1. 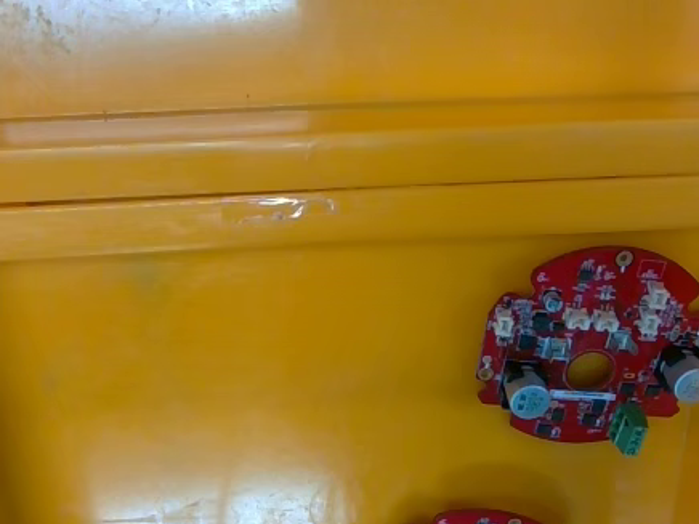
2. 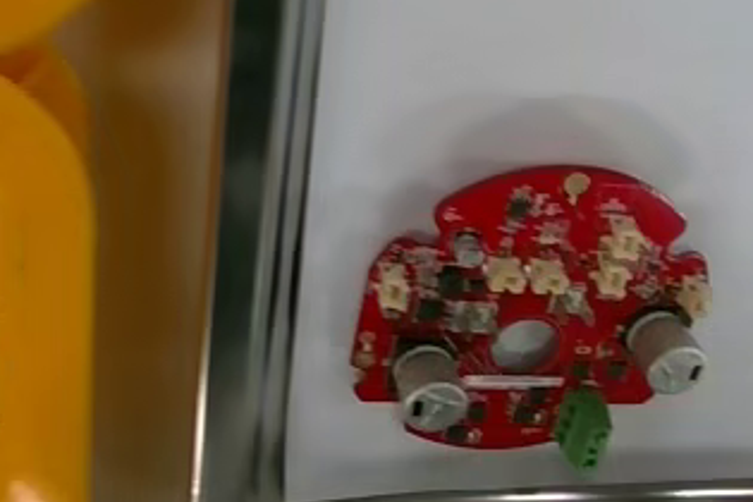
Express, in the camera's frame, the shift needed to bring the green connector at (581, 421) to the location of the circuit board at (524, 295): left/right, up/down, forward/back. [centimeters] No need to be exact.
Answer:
left 2; up 4; back 2
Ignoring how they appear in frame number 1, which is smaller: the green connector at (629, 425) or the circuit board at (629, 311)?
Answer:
green connector
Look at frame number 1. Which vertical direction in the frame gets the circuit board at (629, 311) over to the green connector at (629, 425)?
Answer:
down
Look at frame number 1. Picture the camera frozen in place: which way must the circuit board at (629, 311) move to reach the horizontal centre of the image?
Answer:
left
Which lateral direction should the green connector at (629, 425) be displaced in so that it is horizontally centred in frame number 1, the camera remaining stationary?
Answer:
left
